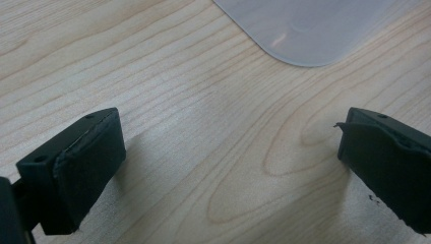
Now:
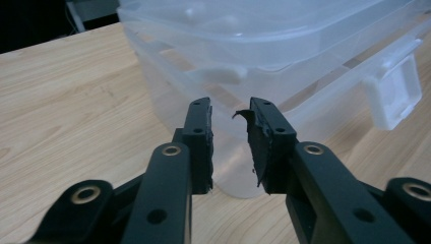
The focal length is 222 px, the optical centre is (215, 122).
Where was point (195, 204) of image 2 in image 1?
[223, 73]
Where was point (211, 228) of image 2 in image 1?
[253, 109]
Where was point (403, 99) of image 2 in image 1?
out of view
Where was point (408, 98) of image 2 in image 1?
out of view
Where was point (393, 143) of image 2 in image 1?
out of view
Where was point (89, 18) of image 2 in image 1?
out of view
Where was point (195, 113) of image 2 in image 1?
on the gripper
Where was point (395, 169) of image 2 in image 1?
out of view
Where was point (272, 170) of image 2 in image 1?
on the gripper
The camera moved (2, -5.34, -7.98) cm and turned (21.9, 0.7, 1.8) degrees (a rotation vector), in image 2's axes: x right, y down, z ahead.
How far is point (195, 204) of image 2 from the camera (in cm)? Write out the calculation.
Same point in image 1: (223, 73)
Lens distortion: small
Without the rotation = (223, 73) rotated by (-21.9, -0.7, -1.8) degrees = (220, 159)
Parallax in y = 159 − 204 = -45 px
Pixels from centre = 159 − 122 = 37 px
Depth = (focal length × move down − pixels from centre × move ahead) / parallax = (222 × (-5.34) − 37 × (-7.98)) / (-45) = (-1185.48 − (-295.26)) / (-45) = -890.22 / (-45) = 19.8 cm
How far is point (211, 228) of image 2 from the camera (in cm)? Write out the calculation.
Same point in image 1: (253, 109)
Lens distortion: small
Without the rotation = (253, 109) rotated by (-21.9, -0.7, -1.8) degrees = (253, 195)
Parallax in x = 253 − 211 = 42 px
Pixels from centre = 253 − 215 = 38 px
Depth = (focal length × move right − pixels from centre × move ahead) / parallax = (222 × 2 − 38 × (-7.98)) / 42 = (444 − (-303.24)) / 42 = 747.24 / 42 = 17.8 cm
